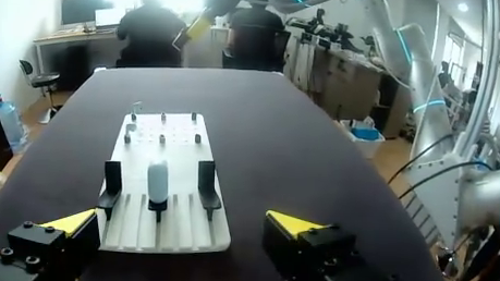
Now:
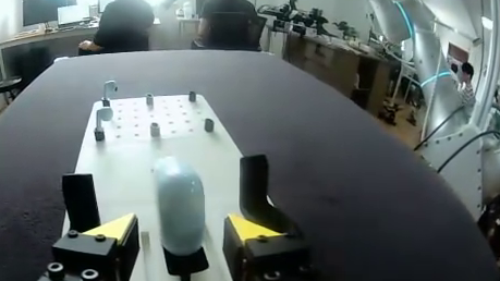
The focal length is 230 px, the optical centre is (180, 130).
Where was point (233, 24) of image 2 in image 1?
[259, 37]
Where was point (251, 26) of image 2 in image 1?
[277, 38]
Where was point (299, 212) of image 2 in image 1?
[237, 199]
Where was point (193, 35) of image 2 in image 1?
[223, 44]
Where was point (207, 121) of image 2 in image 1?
[196, 136]
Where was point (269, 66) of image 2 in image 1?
[274, 89]
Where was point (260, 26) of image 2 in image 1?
[285, 40]
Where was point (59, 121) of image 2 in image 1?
[100, 126]
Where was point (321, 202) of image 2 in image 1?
[257, 196]
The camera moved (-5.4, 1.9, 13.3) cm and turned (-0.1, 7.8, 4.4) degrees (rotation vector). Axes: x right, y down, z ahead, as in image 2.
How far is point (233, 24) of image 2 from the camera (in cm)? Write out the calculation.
Same point in image 1: (259, 37)
Lens distortion: too large to triangulate
Depth by eye ≈ 150.5 cm
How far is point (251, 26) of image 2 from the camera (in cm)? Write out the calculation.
Same point in image 1: (277, 38)
Lens distortion: too large to triangulate
Depth by eye ≈ 152.1 cm
